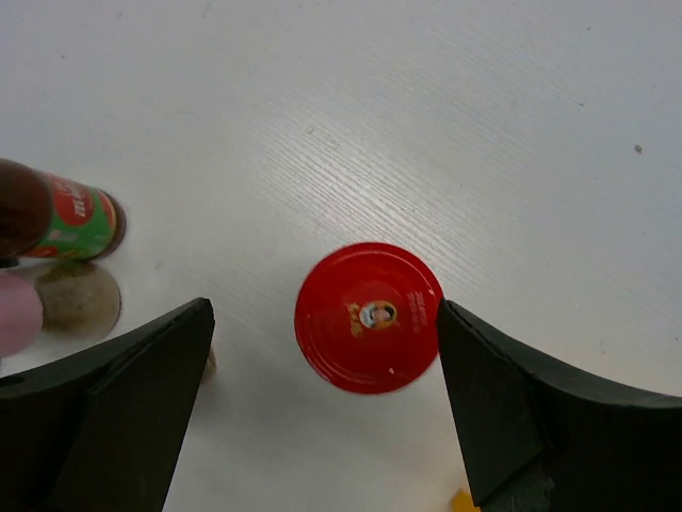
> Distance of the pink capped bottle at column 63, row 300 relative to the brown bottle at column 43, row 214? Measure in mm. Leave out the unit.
69
